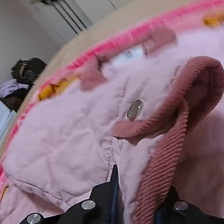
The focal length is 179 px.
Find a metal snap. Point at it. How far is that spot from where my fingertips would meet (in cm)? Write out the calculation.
Where the fingertips would meet: at (135, 175), depth ~ 12.9 cm
Metal snap: at (134, 113), depth ~ 10.7 cm
Forward = object depth - fingertip depth = 10.7 - 12.9 = -2.2 cm
Right of the fingertips ~ -0.1 cm
Down from the fingertips ~ -4.4 cm
Total distance = sqrt(forward**2 + right**2 + down**2) = sqrt((-2.2)**2 + (-0.1)**2 + (-4.4)**2) = 4.9 cm
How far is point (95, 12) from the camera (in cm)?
208.3
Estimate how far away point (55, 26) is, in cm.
269.8
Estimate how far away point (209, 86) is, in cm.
10.1
